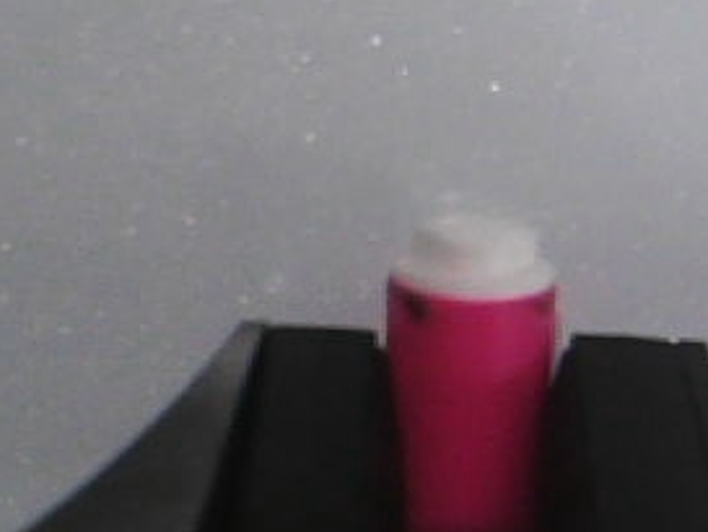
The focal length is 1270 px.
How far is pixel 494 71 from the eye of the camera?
4.87 inches

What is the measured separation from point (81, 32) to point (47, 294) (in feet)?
0.086

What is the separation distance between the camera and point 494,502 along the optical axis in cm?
11.2

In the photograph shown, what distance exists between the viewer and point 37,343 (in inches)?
5.22

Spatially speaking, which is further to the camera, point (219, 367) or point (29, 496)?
point (29, 496)

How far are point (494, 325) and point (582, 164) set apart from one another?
0.025 meters

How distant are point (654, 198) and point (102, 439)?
6.1 cm

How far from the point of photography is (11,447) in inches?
5.31

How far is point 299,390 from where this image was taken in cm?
10.6

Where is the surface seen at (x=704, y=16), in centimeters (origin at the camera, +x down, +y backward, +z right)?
(-2.4, -12.1, 3.4)

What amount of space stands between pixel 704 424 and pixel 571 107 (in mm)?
37

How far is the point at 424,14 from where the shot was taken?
0.404 feet

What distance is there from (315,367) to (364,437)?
0.039 ft

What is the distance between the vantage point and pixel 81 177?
129 mm

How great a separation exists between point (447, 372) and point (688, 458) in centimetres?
2.3

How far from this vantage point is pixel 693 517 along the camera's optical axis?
89mm

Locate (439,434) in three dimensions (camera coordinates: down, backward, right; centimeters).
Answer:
(1.4, -11.1, 0.7)

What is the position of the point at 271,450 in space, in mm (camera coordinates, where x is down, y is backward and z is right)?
(14, -98, -6)

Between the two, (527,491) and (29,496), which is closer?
(527,491)

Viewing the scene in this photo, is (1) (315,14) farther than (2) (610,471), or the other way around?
(1) (315,14)

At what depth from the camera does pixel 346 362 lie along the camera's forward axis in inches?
4.37
